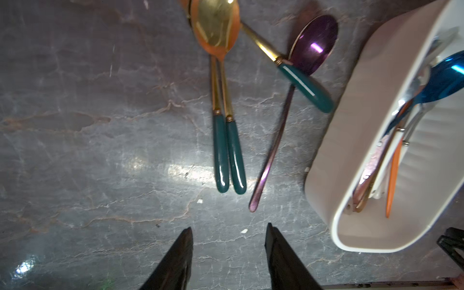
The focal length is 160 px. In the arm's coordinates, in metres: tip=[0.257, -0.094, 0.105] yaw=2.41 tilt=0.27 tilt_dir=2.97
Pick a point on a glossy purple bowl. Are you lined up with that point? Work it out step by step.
Glossy purple bowl: pixel (312, 45)
Where the gripper would land: (210, 163)
Gap right in the picture ≈ 0.093 m
Gap up in the picture ≈ 0.110 m
Picture right, in the arm's axes = (cos(yaw), sin(yaw)) = (cos(2.41), sin(2.41)) = (-0.744, 0.668)
Picture up, in the arm's axes = (-sin(yaw), cos(yaw)) = (-0.668, -0.744)
Move = gap right × picture right + gap up × picture up = 0.093 × (-0.744, 0.668) + 0.110 × (-0.668, -0.744) = (-0.143, -0.020) m
Goal = tip + move = (0.257, -0.094) + (-0.143, -0.020) = (0.114, -0.114) m
Distance to move = √((-0.143)² + (-0.020)²) = 0.144 m
Lined up (within 0.02 m)? 0.144 ≥ 0.02, so no
